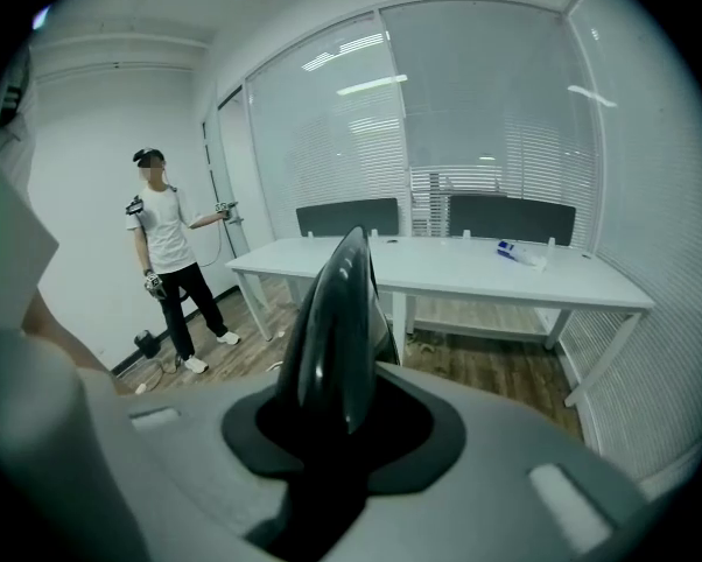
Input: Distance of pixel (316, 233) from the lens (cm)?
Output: Around 134.1 centimeters
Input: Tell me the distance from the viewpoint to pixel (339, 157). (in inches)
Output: Around 40.4 inches
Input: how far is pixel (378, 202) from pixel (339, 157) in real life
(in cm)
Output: Around 41.1 centimeters
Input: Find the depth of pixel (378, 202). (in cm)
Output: Around 103.5 centimeters
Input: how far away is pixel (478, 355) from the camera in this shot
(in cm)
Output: Around 103.2 centimeters
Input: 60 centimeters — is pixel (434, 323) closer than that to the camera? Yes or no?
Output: No
